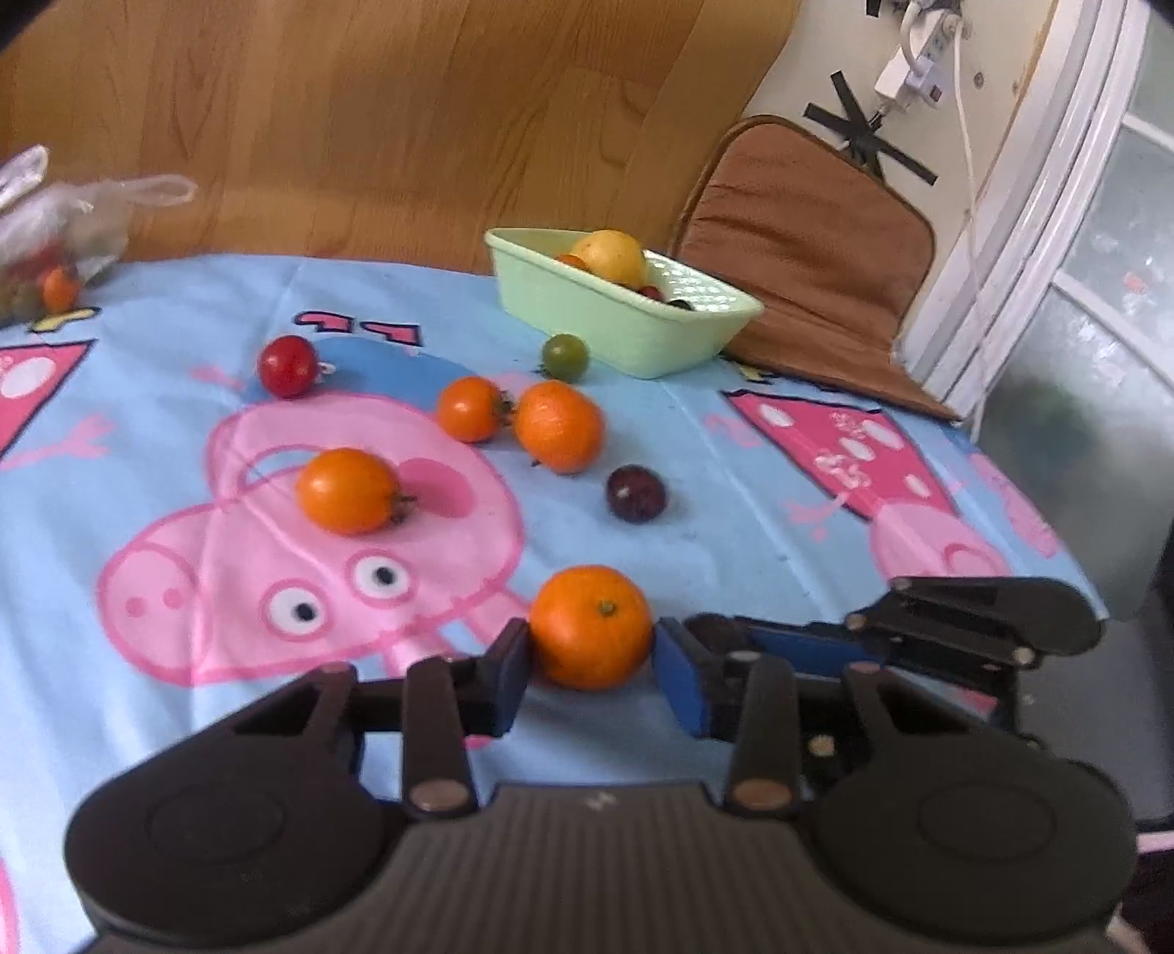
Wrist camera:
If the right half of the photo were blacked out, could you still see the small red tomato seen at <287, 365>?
Yes
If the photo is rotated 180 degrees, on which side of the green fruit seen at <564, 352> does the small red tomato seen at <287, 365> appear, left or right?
Right
